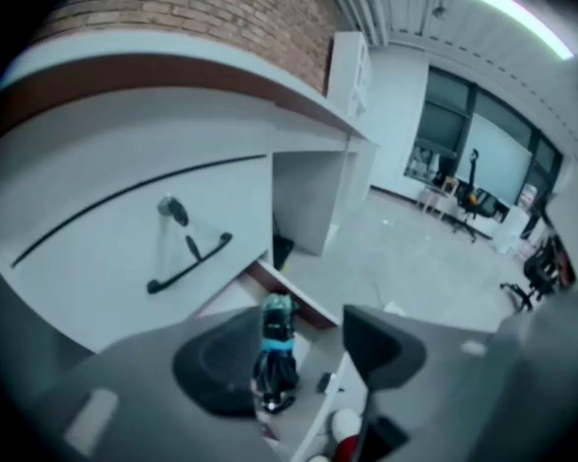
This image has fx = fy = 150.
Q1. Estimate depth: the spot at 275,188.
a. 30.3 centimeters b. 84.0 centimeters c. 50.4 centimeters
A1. b

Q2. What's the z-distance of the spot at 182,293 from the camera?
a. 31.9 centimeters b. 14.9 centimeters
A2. b

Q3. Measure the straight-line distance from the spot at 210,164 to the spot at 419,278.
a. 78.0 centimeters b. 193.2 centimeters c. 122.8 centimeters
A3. c

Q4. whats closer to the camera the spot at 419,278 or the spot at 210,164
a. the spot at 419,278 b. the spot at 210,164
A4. b

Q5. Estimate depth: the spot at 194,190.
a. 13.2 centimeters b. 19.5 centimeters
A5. a

